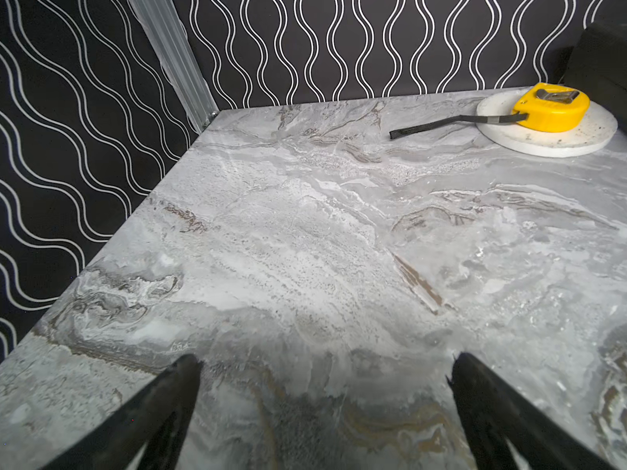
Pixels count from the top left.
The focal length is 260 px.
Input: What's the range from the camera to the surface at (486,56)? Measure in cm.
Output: 34.7
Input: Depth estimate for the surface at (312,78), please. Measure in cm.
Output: 40.9
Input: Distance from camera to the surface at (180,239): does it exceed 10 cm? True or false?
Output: True
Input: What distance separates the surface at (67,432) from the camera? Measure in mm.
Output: 164
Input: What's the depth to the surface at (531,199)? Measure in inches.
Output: 8.1
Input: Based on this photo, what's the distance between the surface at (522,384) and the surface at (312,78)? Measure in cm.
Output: 42.6
